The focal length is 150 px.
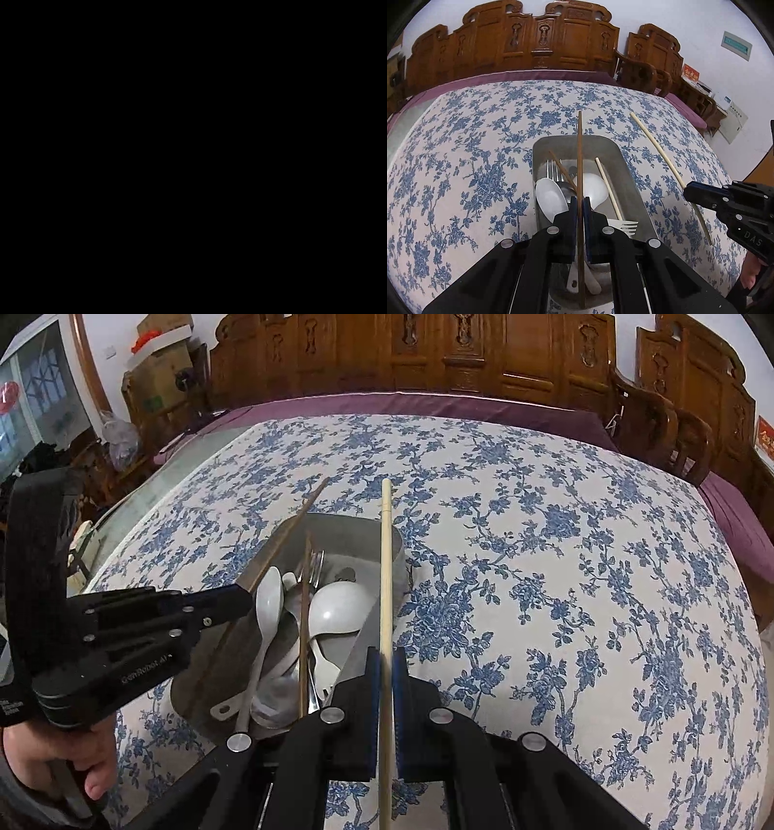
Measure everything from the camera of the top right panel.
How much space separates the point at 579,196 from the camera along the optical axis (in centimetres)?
12.8

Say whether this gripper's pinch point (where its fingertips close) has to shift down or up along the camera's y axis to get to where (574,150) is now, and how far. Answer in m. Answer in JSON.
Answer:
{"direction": "up", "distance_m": 0.056}

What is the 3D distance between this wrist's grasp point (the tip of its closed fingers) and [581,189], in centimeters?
1.3

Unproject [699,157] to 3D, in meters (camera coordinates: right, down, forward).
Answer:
(0.367, -0.023, 0.352)

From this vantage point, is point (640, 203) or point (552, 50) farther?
point (552, 50)

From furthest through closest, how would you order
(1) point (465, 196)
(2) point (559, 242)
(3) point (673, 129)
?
(3) point (673, 129)
(1) point (465, 196)
(2) point (559, 242)

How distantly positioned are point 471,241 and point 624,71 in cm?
112.3

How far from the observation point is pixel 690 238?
0.608ft

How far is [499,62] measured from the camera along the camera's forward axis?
2.620 feet

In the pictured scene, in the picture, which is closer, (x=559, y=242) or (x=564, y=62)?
(x=559, y=242)

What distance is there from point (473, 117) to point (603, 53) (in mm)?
1111

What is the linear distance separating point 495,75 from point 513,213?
1044mm

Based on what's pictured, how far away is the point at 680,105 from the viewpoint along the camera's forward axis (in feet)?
3.059

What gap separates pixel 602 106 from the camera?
406 mm

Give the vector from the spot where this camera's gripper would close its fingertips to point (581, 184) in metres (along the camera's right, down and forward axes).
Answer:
(0.001, -0.017, 0.004)

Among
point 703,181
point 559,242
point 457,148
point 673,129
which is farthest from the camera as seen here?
point 673,129

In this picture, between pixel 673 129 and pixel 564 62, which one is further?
pixel 564 62

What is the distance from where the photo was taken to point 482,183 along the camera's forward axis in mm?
194

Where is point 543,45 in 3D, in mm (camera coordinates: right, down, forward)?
(-275, -885, 813)

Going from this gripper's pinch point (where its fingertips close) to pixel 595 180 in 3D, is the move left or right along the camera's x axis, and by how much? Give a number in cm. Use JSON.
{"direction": "right", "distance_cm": 2.1}

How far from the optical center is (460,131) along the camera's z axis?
0.819 feet

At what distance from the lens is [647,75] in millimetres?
644

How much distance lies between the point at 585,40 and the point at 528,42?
0.436 metres

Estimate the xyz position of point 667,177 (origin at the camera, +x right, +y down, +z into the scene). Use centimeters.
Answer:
(17.7, 2.7, 26.8)

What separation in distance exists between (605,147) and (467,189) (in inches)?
8.99

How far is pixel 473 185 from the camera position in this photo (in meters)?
0.187

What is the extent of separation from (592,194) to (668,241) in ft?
0.483
